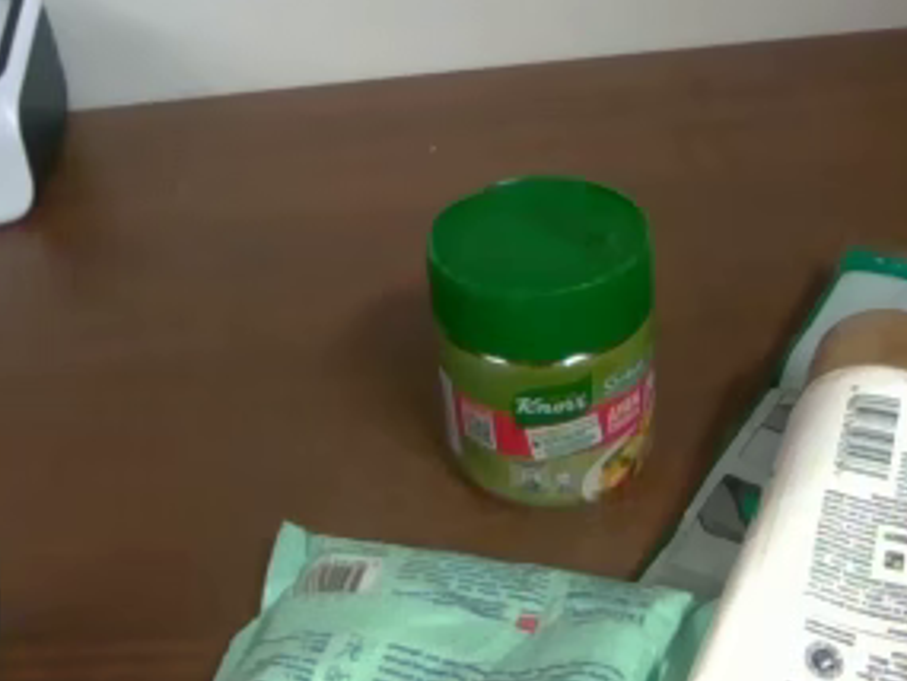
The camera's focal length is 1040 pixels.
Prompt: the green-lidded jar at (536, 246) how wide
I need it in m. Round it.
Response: About 0.06 meters.

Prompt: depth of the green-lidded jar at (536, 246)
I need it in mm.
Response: About 294 millimeters.

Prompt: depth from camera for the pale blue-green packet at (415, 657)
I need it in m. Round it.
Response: About 0.24 meters.

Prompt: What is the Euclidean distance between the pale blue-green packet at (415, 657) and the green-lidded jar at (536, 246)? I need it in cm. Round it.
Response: About 11 centimeters.

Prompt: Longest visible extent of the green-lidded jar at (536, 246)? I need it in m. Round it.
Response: About 0.10 meters.

